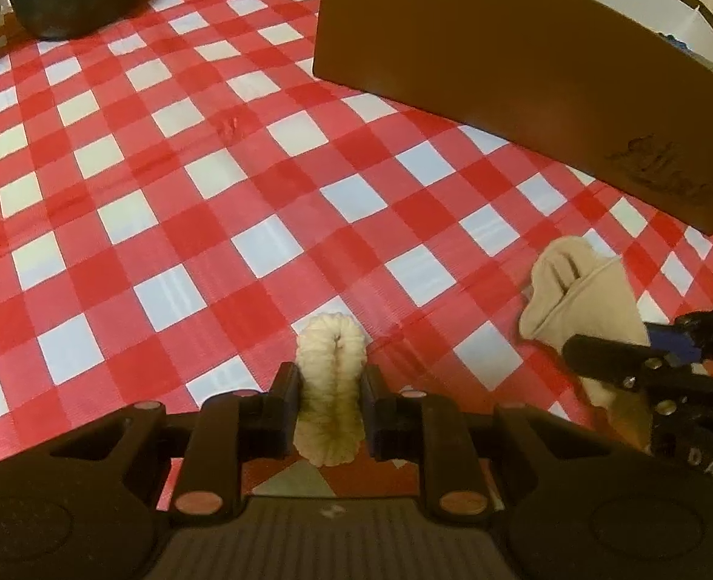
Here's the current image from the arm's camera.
Can you tell how far pixel (151,302) is from the camera?
A) 109 millimetres
B) 193 millimetres

B

How far off is pixel (525,451) from the scrunchie @ (330,387)?
A) 87 millimetres
B) 191 millimetres

A

What's the depth of the scrunchie @ (330,387) in this frame?
A) 275 millimetres
B) 153 millimetres

B

Along the viewing direction, how far away is pixel (385,248)?
A) 81 millimetres
B) 377 millimetres
C) 136 millimetres
D) 226 millimetres

D

Compute the depth of pixel (525,451) in camera coordinates.
A) 123 millimetres
B) 196 millimetres
C) 77 millimetres
D) 315 millimetres

C

